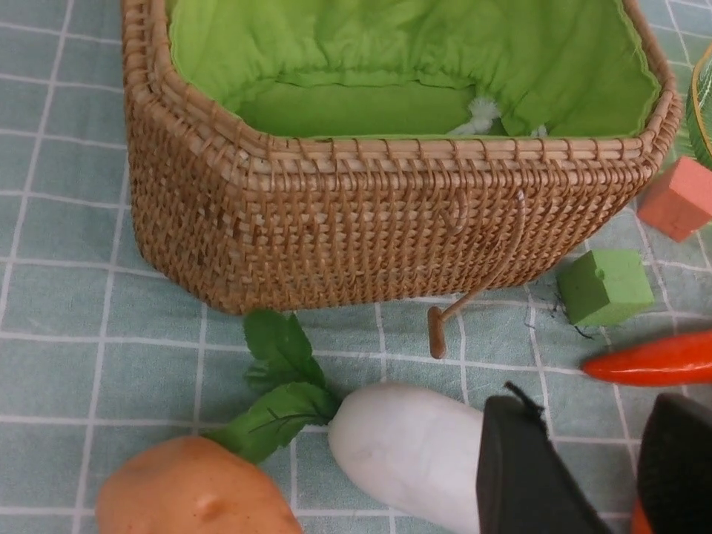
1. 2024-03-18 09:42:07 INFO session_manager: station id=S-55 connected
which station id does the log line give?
the station id is S-55.
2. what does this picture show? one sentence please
a wicker basket with a green lining sits on a checked cloth, with fake vegetables and small colored blocks around it and dark gripper fingers at the bottom right.
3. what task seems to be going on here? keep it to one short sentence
a gripper seems to be picking up toy vegetables, maybe to put them in the basket.
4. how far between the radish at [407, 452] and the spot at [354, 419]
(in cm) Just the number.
2.9
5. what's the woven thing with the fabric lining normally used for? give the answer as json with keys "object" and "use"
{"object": "wicker basket", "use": "storing or carrying things"}
